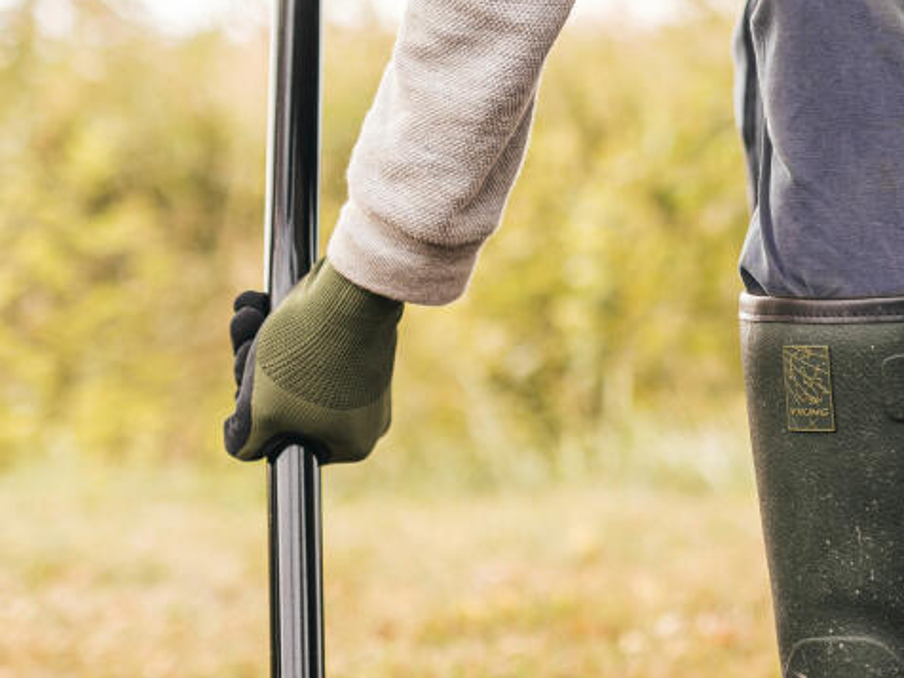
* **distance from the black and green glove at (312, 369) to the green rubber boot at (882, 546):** 0.33 m
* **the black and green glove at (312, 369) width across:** 0.11 m
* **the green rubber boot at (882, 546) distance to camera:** 1.35 m
